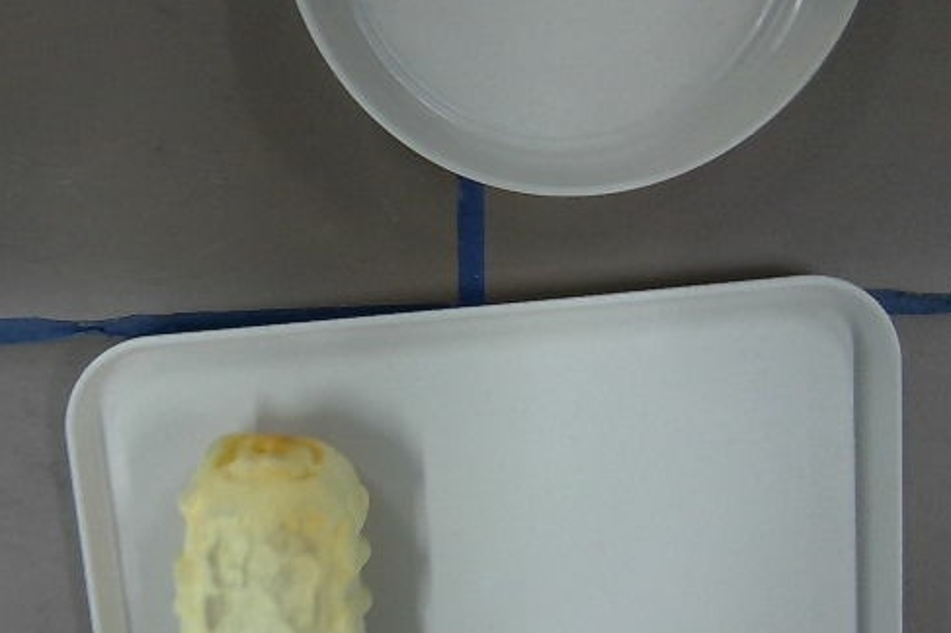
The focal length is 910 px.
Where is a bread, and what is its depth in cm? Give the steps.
Location: (276, 549)
Endpoints: (180, 628), (364, 628)
Apparent span = 364 - 180 = 184 px
Physical span: about 5.6 cm
Distance = focal length * physical span / apparent span = 910 * 5.6 / 184 = 27.7 cm
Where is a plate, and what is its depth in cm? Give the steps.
Location: (557, 40)
Endpoints: (315, 40), (836, 40)
Apparent span = 836 - 315 = 521 px
Physical span: about 15.4 cm
Distance = focal length * physical span / apparent span = 910 * 15.4 / 521 = 26.9 cm
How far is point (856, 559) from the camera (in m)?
0.304
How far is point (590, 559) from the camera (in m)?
0.303
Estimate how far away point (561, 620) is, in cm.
30.5
